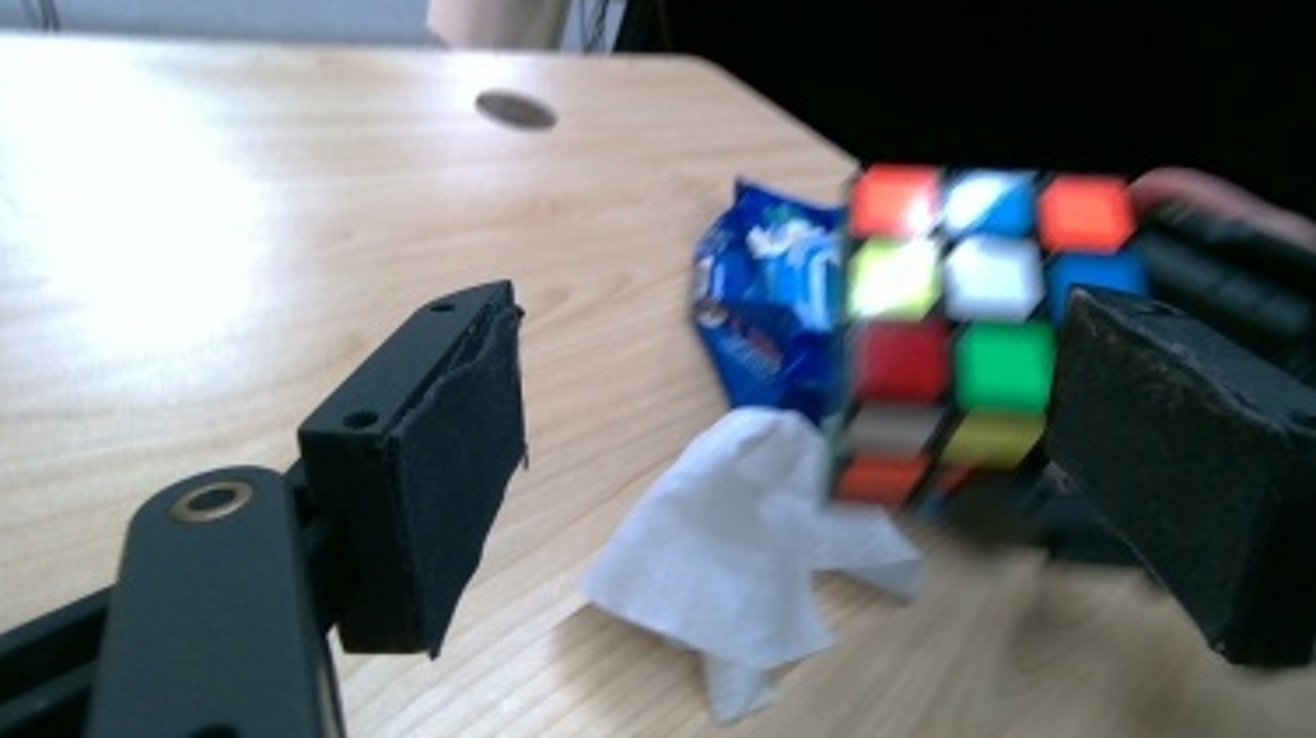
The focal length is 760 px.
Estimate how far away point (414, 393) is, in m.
0.075
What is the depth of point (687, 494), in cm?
23.1
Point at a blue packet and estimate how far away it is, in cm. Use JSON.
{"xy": [768, 274], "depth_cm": 34.2}
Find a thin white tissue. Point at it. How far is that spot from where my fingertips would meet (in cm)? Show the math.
Where the fingertips would meet: at (774, 368), depth ≈ 11.4 cm
Thin white tissue: at (733, 529), depth ≈ 23.3 cm
Forward = object depth - fingertip depth = 23.3 - 11.4 = 11.9 cm
Right of the fingertips ≈ -0.2 cm
Down from the fingertips ≈ 5.7 cm
Straight-line distance = √(forward² + right² + down²) = √(11.9² + (-0.2)² + 5.7²) = 13.2 cm
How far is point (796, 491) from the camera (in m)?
0.246
